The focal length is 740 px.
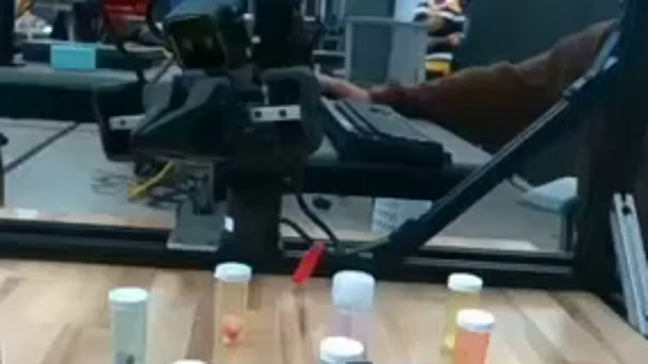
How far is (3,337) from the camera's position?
0.42 m

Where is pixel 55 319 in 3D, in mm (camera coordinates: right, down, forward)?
(-167, 85, 448)

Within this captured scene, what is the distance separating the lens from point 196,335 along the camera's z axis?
44.7 centimetres

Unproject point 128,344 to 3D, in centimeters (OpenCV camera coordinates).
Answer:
(-11.0, 9.1, 40.4)

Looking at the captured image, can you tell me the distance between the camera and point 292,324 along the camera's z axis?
47.5 centimetres

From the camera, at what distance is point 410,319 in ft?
1.63

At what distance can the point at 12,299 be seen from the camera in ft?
1.53

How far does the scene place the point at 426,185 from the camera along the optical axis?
74.2 centimetres

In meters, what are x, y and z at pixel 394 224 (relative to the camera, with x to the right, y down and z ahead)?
(0.064, 0.040, 0.677)

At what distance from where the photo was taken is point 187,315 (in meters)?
0.47

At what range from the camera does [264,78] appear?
0.52 meters

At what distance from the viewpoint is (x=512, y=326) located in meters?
0.50
